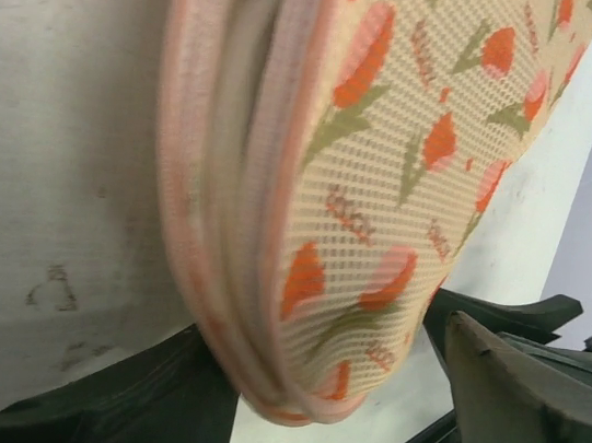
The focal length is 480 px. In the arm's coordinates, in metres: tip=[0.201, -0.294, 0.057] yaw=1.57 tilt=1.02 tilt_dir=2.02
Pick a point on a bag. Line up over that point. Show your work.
Bag: at (356, 108)
Going straight down, the gripper lands at: (342, 318)
Error right in the image ~ 0.002 m
Error up in the image ~ 0.064 m
Image right, in the arm's axes = (cos(yaw), sin(yaw)) = (cos(1.57), sin(1.57)) = (0.001, 1.000)
Image up, in the arm's axes = (-sin(yaw), cos(yaw)) = (-1.000, 0.001)
Move = error right * image right + error up * image up = 0.002 * (0.001, 1.000) + 0.064 * (-1.000, 0.001) = (-0.064, 0.002) m
Target = tip + move = (0.201, -0.294) + (-0.064, 0.002) = (0.137, -0.292) m
Length of the move = sqrt((-0.064)**2 + 0.002**2) = 0.064 m
Lined up already (within 0.02 m)? 0.064 >= 0.02, so no
